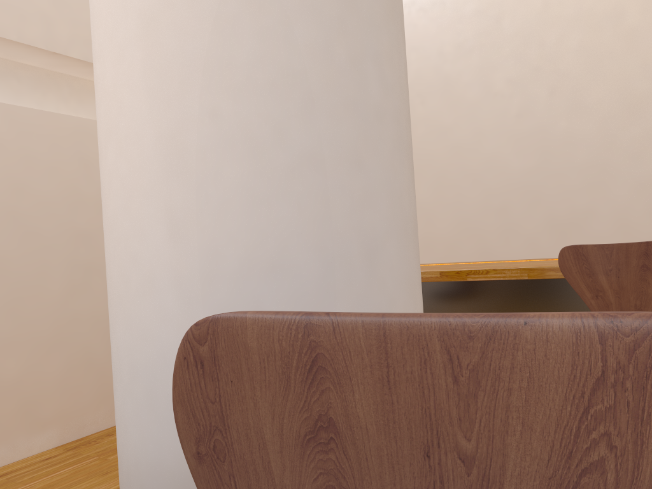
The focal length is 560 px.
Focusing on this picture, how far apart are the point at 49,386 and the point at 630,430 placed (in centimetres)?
243

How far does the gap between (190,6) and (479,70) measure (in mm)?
4650

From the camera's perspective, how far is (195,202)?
60 cm

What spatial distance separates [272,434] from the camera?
1.30 feet

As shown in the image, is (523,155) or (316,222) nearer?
(316,222)

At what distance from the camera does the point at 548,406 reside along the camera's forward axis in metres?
0.31

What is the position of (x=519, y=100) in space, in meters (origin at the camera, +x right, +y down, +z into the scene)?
(1.60, -1.19, 4.67)

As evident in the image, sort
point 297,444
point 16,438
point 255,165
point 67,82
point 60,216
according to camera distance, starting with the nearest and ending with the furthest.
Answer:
1. point 297,444
2. point 255,165
3. point 16,438
4. point 60,216
5. point 67,82

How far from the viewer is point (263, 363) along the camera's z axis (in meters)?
0.41

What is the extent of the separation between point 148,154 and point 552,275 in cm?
192

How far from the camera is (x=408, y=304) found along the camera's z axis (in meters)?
0.69

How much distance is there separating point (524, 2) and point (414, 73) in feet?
3.48

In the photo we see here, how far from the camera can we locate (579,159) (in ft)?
14.6

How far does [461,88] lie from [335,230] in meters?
4.66

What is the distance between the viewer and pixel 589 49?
14.4 ft

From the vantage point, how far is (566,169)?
4.50m

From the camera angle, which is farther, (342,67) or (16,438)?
(16,438)

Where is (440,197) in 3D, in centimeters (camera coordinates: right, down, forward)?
(103, -42, 504)

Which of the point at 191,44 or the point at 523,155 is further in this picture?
the point at 523,155

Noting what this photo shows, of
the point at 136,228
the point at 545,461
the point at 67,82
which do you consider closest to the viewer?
the point at 545,461

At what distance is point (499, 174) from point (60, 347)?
145 inches

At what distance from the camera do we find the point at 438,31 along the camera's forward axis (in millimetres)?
5016

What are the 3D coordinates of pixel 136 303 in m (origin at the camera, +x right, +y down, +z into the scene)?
(-0.21, 0.07, 0.64)
